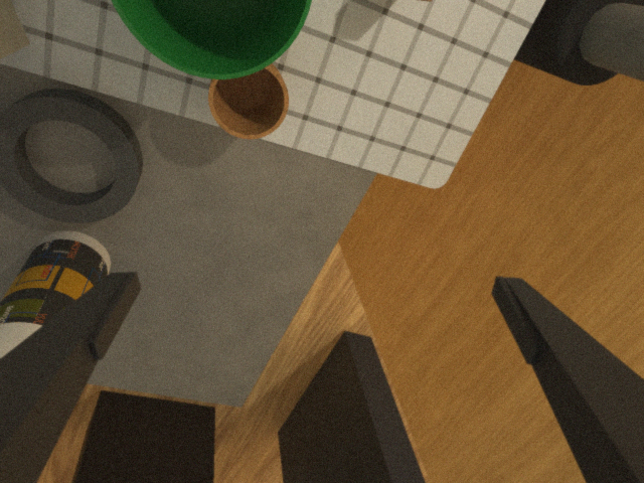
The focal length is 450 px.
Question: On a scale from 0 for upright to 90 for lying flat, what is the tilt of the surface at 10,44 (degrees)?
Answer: 0

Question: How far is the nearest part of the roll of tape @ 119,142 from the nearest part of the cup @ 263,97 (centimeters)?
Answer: 8

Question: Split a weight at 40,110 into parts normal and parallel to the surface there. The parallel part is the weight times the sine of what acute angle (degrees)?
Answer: 0

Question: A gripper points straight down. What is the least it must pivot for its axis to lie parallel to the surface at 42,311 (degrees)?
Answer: 0

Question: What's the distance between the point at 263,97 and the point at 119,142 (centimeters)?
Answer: 13

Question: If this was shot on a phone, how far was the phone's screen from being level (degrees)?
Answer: 35

